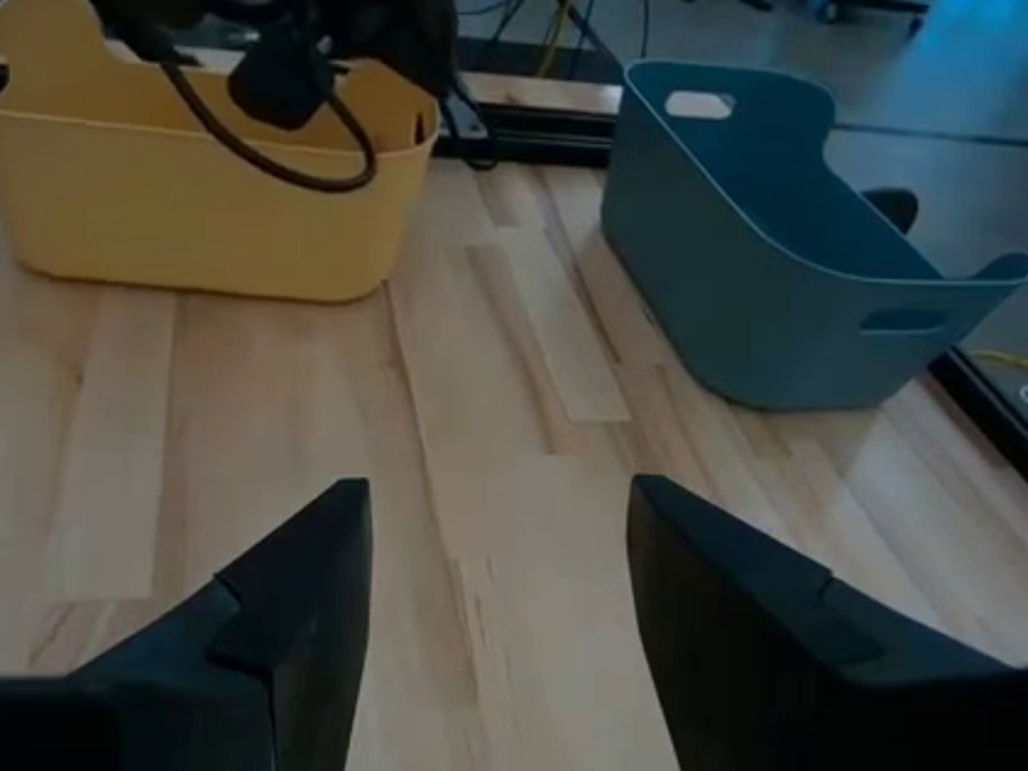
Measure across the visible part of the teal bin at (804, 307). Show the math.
Physical size: about 25.3 cm
Opposite edges: (621, 120), (923, 365)
Apparent size = sqrt((923 - 621)^2 + (365 - 120)^2) = 389 px
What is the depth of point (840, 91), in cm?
347.2
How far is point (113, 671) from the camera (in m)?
0.059
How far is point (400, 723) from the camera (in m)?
0.329
